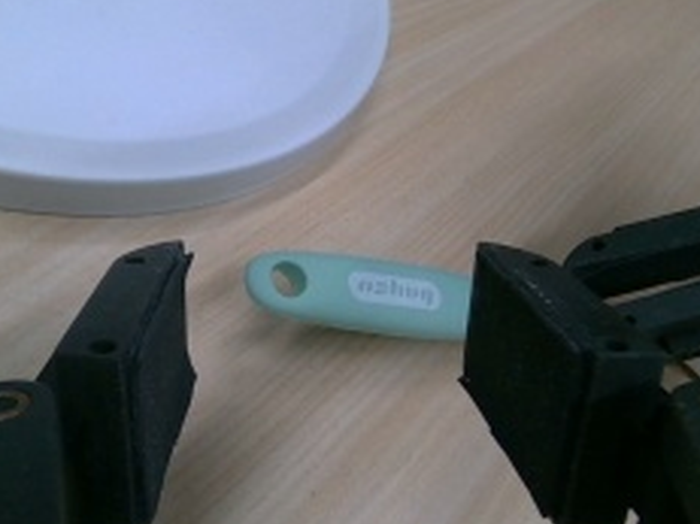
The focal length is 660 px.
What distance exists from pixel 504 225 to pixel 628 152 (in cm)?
9.0

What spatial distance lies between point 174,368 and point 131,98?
8.3 centimetres

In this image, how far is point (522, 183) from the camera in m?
0.224

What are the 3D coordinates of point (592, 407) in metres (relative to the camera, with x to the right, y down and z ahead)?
(0.027, 0.017, 0.076)

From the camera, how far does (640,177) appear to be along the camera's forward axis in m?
0.261

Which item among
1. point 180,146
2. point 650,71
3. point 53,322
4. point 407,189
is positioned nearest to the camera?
point 53,322

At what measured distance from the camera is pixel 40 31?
14.8 cm

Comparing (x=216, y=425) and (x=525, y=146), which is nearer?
(x=216, y=425)

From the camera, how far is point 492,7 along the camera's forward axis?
0.906 feet

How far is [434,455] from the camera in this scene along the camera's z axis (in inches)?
6.00

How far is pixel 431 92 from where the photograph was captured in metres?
0.226

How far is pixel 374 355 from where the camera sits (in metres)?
0.159

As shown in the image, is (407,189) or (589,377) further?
(407,189)

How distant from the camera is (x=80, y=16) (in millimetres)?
156

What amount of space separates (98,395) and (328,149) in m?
0.126

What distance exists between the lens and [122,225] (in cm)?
14.4

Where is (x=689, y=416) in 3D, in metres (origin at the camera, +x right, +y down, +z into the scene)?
(0.035, 0.016, 0.071)

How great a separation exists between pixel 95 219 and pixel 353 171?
0.075m

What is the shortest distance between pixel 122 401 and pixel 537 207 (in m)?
0.175

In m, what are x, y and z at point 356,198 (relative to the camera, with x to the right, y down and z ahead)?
(0.001, -0.017, 0.183)

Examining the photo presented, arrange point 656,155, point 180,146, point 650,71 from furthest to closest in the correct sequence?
1. point 650,71
2. point 656,155
3. point 180,146

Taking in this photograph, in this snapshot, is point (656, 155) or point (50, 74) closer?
point (50, 74)

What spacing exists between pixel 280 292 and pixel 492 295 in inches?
2.06
